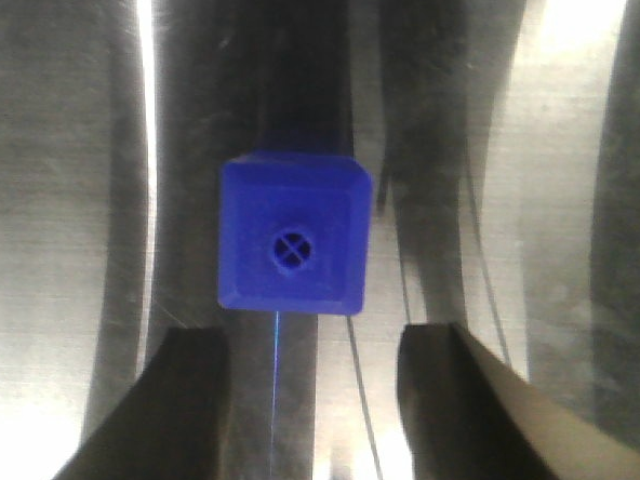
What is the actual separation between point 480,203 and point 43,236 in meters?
0.187

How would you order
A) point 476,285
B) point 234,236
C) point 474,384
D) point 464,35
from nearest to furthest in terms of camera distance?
point 474,384
point 234,236
point 464,35
point 476,285

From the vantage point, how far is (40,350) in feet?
0.783

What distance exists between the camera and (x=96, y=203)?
226 mm

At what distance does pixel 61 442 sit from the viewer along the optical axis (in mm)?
248

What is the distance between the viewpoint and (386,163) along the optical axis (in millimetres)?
224

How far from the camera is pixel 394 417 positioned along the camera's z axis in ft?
0.816

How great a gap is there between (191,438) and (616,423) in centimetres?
23.3

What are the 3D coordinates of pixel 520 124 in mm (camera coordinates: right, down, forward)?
(83, -48, 222)

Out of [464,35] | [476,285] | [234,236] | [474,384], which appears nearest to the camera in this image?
[474,384]

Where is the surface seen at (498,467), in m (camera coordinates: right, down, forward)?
(0.025, 0.031, 0.076)

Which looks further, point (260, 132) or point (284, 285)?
point (260, 132)

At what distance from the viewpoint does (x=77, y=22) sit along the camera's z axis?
211 millimetres

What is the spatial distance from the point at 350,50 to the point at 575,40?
91mm

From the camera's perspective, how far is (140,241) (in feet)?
0.753

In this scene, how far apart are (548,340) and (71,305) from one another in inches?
8.28

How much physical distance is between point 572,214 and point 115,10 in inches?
8.16

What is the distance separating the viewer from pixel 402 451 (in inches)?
9.92

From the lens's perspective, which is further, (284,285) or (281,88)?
(281,88)

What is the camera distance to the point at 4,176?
222mm

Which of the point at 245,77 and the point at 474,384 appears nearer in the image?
the point at 474,384

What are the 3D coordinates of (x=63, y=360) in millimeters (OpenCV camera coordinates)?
(-114, 53, 240)

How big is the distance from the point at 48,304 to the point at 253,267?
12.8 cm
